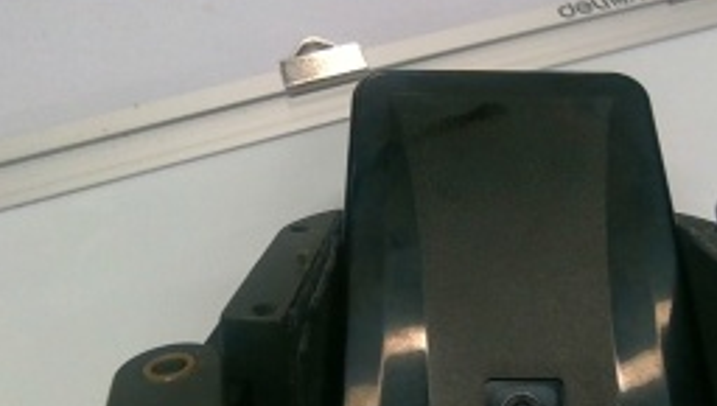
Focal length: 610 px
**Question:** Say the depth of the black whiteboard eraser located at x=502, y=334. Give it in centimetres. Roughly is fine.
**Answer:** Looking through the camera, the black whiteboard eraser located at x=502, y=334 is about 7 cm away.

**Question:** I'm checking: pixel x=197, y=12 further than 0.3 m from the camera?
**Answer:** no

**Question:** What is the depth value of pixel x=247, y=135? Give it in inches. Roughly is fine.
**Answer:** Pixel x=247, y=135 lies at roughly 5 in from the camera.

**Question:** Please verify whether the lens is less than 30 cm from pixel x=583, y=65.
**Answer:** yes

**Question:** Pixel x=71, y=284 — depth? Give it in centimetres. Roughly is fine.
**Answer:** The range from the camera to pixel x=71, y=284 is 12 cm.

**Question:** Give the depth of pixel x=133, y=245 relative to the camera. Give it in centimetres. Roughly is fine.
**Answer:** In this image, the depth of pixel x=133, y=245 is roughly 13 cm.

